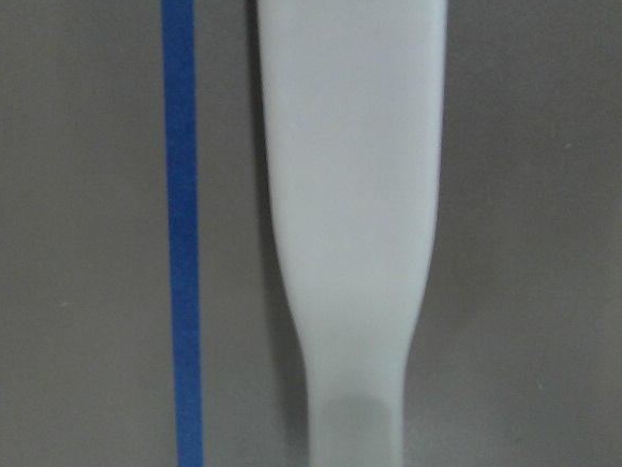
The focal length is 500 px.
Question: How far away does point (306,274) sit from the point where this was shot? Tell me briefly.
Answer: Looks like 11.7 centimetres.

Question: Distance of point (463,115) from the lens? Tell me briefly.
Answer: Around 15.8 centimetres.

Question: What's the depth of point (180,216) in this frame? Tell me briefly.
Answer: Roughly 16.8 centimetres from the viewpoint.

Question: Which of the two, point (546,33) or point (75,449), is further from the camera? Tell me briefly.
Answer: Point (75,449) is further away.

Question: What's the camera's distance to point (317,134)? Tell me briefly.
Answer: The depth is 11.1 centimetres.

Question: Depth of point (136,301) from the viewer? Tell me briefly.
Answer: Its depth is about 17.6 centimetres.

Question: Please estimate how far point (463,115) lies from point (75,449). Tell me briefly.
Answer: Straight line: 18.9 centimetres.

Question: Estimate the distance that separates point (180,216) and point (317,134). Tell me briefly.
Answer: They're about 7.5 centimetres apart.

